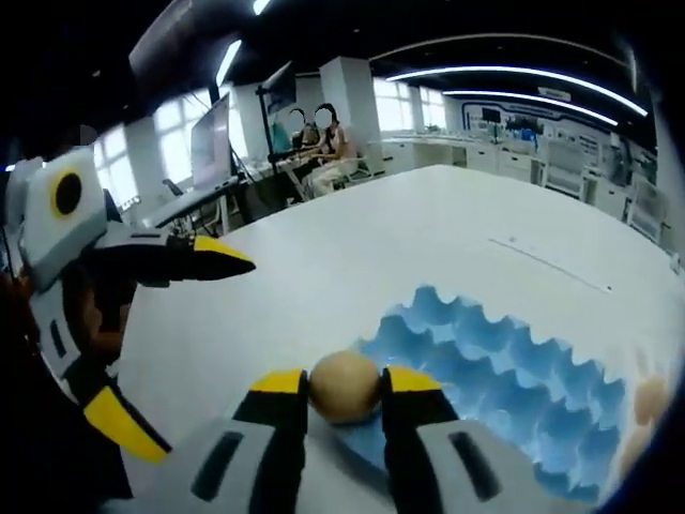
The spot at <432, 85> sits 453.3 cm from the camera.
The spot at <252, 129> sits 341.3 cm from the camera.
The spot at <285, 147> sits 148.7 cm from the camera.
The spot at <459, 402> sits 10.9 cm from the camera.
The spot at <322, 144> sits 206.8 cm from the camera.
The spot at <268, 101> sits 137.4 cm from the camera.
